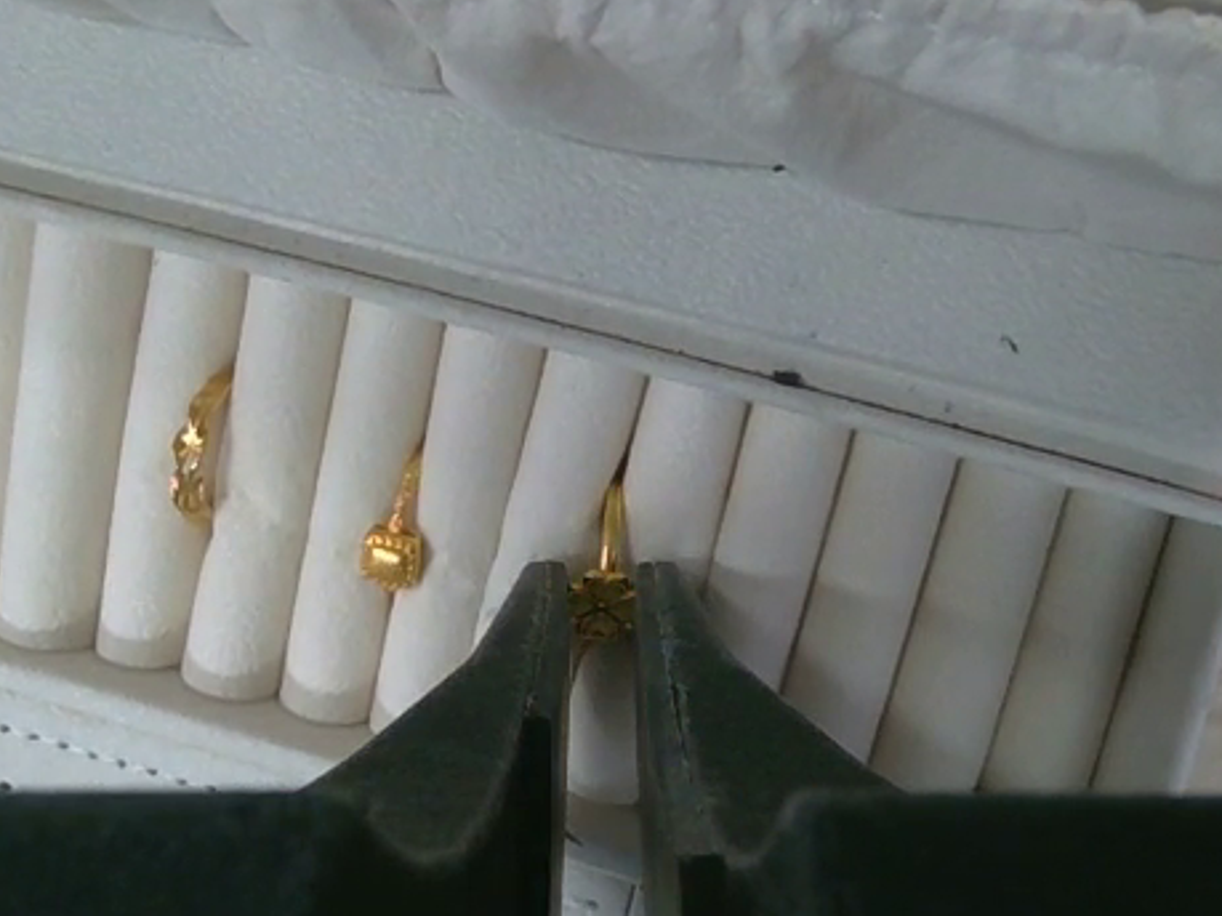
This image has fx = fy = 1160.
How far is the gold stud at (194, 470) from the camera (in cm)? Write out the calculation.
Physical size ≈ 1.9 cm
Edges: (188, 521), (205, 381)
Size in the image = √((205 - 188)² + (521 - 381)²) = 141 px
Distance from the camera = focal length × physical size / size in the image = 1160 × 1.9 / 141 = 15.6 cm
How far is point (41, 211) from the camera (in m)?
0.143
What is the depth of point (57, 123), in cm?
13.7
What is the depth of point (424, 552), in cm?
15.1
